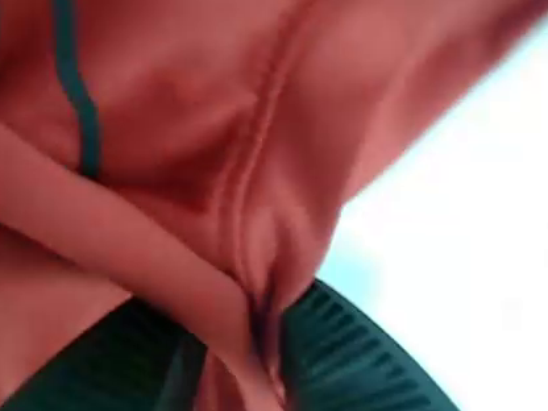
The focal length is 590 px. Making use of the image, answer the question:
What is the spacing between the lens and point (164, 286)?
12.1cm

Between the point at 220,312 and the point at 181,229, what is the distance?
0.02 m

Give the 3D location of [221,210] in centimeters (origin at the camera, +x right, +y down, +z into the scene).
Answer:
(-1.1, 0.1, 12.5)

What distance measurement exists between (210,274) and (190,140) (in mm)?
29

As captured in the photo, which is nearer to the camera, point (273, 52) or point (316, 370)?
point (316, 370)

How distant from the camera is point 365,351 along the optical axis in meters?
0.10

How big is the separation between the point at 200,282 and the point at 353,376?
0.04m

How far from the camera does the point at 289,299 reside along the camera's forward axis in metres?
0.12

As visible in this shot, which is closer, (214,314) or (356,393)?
(356,393)

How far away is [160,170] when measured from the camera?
0.412ft

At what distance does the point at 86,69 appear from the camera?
4.61 inches

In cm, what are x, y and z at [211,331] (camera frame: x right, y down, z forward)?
(-1.3, 2.5, 12.1)

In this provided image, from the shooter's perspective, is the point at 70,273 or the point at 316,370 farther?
the point at 70,273

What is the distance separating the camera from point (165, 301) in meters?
0.12

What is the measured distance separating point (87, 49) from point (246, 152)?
0.04 m

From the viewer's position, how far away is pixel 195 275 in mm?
123

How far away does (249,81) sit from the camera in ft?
0.40

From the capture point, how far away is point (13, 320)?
0.446 ft

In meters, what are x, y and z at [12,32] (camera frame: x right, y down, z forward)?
(-0.051, -0.034, 0.115)

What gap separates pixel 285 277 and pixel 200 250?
0.02m

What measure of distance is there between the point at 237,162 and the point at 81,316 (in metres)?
0.05
